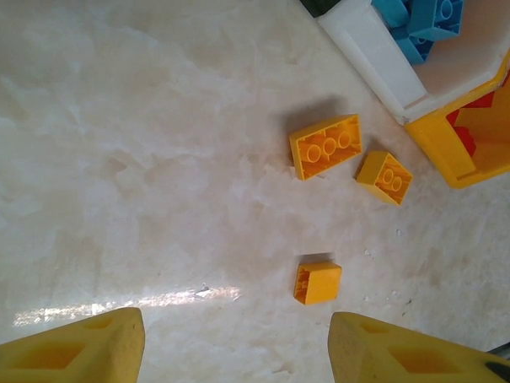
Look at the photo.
[request] In the direction the gripper is pointing, how far off is the yellow lego located at x=329, y=142 in cm?
[reply] 18
[request] To line the hand up with the yellow lego located at x=329, y=142, how far left or right, and how far up or down in cm?
[reply] right: 7, up: 0
